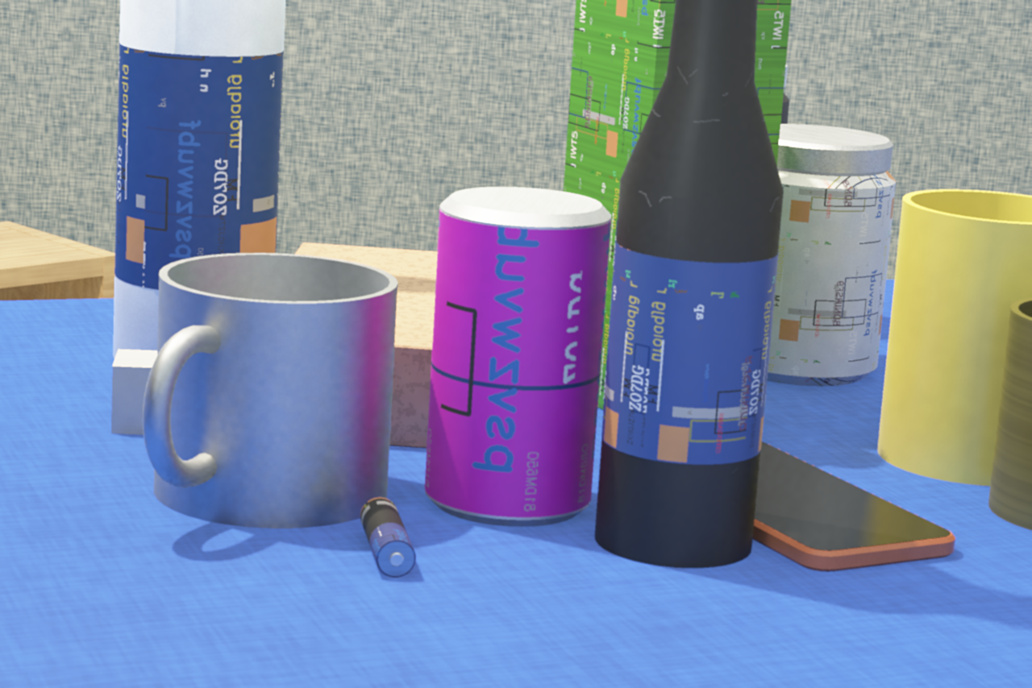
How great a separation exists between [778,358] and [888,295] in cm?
25.4

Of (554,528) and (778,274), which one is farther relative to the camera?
(778,274)

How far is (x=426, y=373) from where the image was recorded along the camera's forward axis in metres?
0.975

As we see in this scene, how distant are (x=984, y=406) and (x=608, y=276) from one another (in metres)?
0.183

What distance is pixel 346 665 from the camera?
28.94 inches

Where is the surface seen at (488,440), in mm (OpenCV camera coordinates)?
(-10, 37, 875)

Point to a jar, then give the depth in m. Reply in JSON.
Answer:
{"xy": [830, 254], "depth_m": 1.112}

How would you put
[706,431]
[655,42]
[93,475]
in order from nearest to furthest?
[706,431] < [93,475] < [655,42]

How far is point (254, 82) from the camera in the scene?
105.7cm

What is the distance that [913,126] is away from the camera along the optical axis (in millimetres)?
3943

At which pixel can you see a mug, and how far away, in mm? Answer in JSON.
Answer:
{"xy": [271, 389], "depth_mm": 853}

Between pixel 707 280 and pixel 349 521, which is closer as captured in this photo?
pixel 707 280

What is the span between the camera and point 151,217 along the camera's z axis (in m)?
1.063

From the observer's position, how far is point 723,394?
83.6cm

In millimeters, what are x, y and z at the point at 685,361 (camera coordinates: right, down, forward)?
(61, 6, 831)

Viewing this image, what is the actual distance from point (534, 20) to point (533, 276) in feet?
10.121

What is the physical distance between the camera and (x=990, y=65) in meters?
3.920

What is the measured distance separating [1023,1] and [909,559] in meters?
3.175

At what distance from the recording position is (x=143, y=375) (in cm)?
97.2
